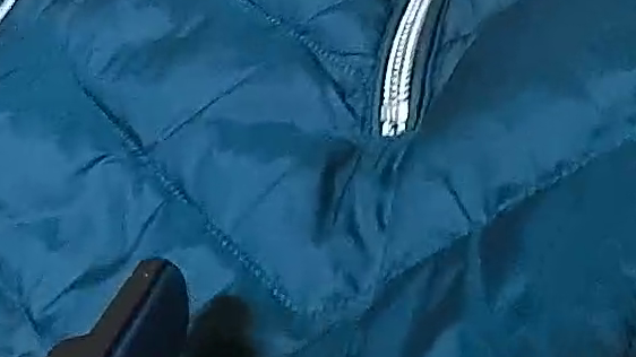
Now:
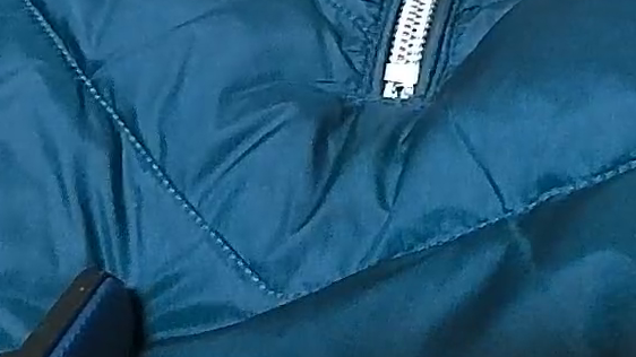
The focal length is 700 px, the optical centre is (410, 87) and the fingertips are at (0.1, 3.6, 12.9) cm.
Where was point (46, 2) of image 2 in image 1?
[109, 103]
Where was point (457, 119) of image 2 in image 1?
[431, 148]
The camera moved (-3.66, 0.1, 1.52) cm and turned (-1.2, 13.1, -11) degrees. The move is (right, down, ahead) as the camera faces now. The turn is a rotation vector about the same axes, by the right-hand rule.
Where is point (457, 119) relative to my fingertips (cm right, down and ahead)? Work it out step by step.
Same point in image 1: (431, 148)
Lens distortion: small
With the camera's turn undone = (431, 148) rotated by (1.2, -13.1, 11) degrees = (259, 122)
Disparity in x = 259 − 457 = -198 px
Pixels from centre = 259 − 410 = -151 px
Depth = (focal length × move right − pixels from centre × move ahead) / disparity = (700 × (-3.66) − (-151) × 1.52) / (-198) = (-2562 − (-229.52)) / (-198) = -2332.48 / (-198) = 11.8 cm
Right of the camera = (x − centre x) × depth / focal length = (457 − 410) × 11.8 / 700 = 0.8 cm
Down from the camera = (y − centre y) × depth / focal length = (119 − 87) × 11.8 / 700 = 0.5 cm
Offset = (right, down, depth) − fingertips = (0.8, 0.5, 11.8) − (0.1, 3.6, 12.9) = (0.7, -3.1, -1.1) cm
Would closing now pinch that exact spot? no
